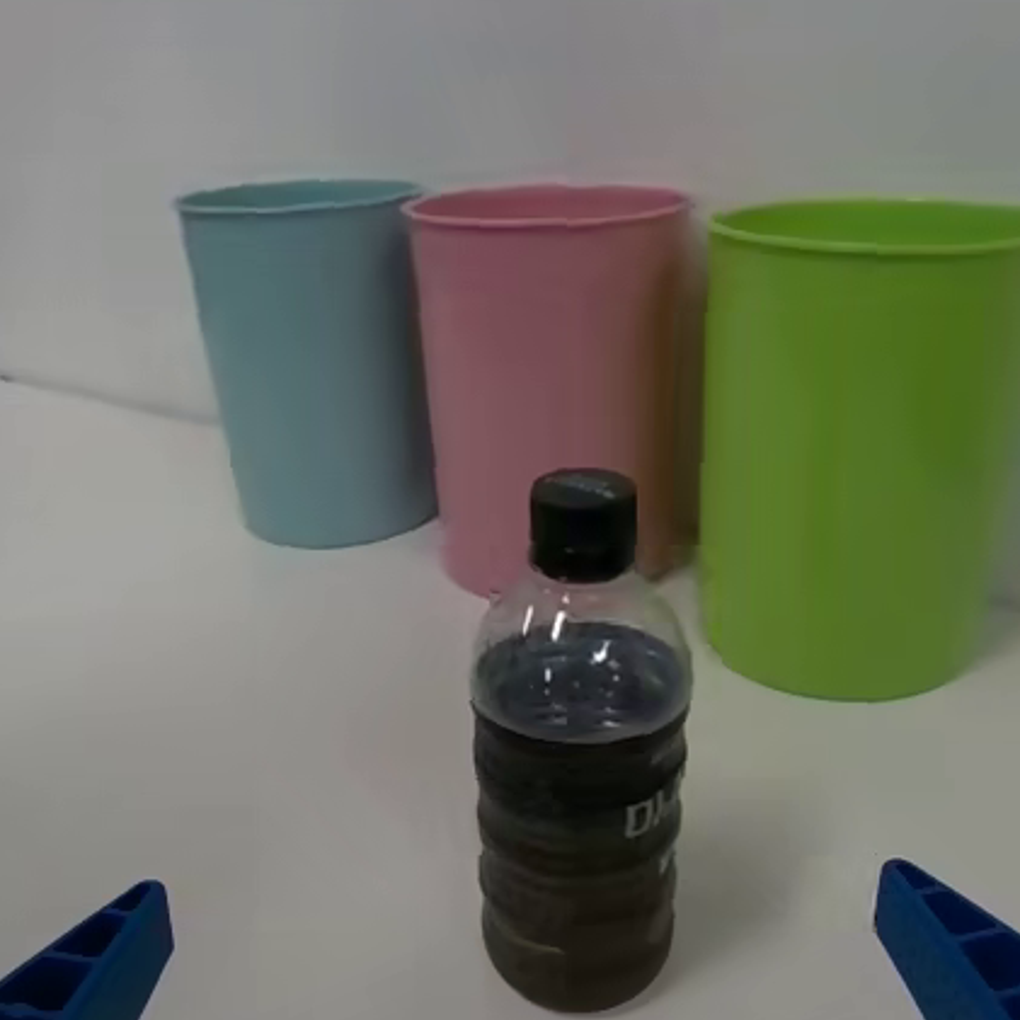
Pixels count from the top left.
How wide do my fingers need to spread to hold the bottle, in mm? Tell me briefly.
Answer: Just about 64 millimeters.
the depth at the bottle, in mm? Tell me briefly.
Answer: Estimated at 271 millimeters.
